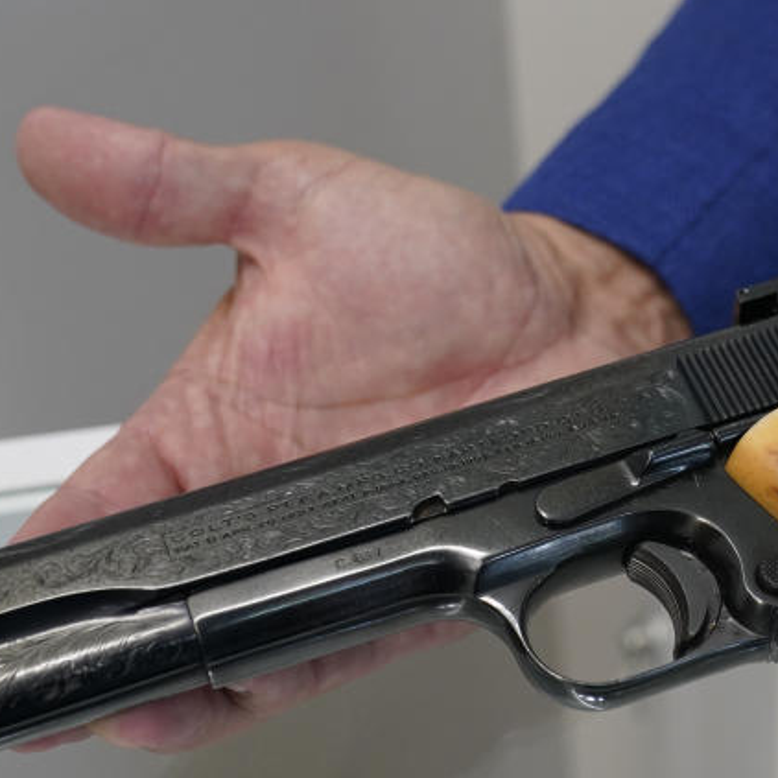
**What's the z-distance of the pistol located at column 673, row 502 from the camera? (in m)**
0.37

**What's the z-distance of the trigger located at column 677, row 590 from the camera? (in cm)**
37

